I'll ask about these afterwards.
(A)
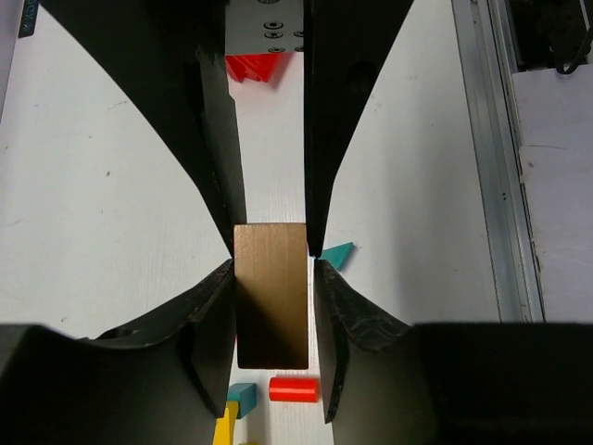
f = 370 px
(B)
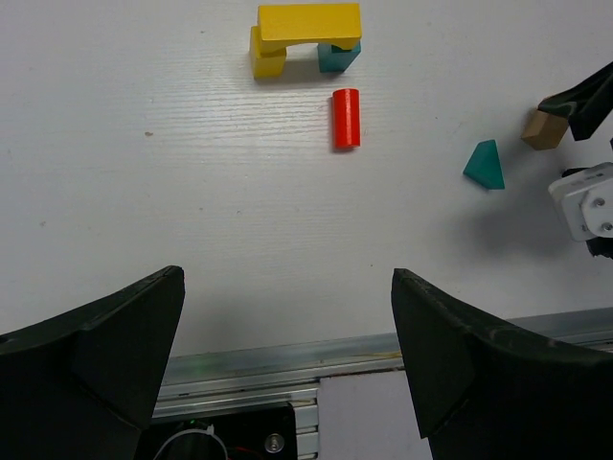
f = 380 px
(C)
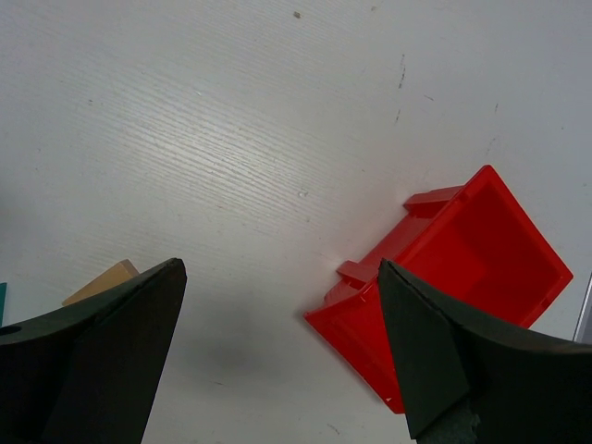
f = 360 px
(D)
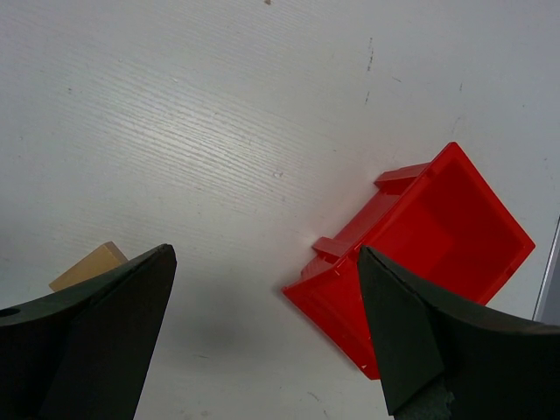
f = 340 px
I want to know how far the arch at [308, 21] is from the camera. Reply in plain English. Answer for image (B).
I'd estimate 27.0 centimeters.
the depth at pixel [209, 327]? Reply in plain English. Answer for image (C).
I'd estimate 30.4 centimeters.
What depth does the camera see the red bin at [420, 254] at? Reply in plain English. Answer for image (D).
The depth is 35.0 centimeters.
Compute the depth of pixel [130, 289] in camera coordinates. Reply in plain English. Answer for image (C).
That's 10.6 centimeters.
